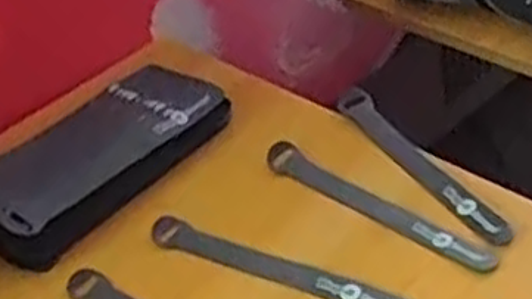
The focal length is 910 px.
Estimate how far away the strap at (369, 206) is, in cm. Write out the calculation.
Edge pixels: (268, 151), (497, 265)
True size ~ 17.6 cm
Size in the image = sqrt((497 - 268)**2 + (265 - 151)**2) = 256 px
Depth = focal length * true size / size in the image = 910 * 17.6 / 256 = 62.6 cm
